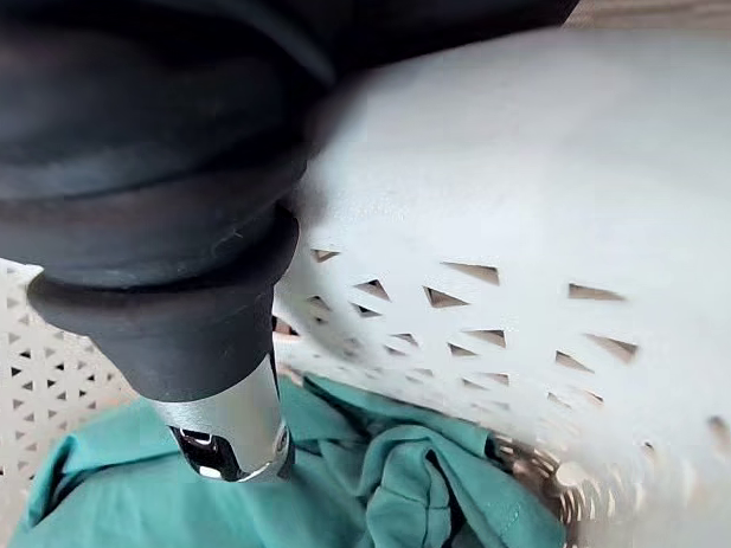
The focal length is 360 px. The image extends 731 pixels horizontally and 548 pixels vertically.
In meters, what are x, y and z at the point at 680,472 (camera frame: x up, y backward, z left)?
(-0.050, -0.087, -0.078)

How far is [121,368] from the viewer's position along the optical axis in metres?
0.064

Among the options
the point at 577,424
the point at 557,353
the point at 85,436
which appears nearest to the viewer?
the point at 557,353

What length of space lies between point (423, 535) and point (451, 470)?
27 mm

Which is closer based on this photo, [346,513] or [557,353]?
[557,353]

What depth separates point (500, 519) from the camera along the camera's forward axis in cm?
13.7

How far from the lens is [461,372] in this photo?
0.359ft

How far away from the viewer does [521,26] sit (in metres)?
0.058

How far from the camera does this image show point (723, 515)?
0.076m

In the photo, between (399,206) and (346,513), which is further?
(346,513)

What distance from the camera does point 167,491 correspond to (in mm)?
151

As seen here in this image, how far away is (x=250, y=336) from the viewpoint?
0.069 m

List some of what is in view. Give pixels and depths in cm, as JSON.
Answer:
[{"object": "teal garment", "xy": [342, 511], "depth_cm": 15.3}]

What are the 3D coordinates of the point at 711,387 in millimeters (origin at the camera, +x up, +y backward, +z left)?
(-20, -64, -62)

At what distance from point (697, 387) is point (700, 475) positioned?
0.113 ft

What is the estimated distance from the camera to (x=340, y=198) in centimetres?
6.5

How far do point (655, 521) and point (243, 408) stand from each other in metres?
0.121

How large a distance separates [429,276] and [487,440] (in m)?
0.121
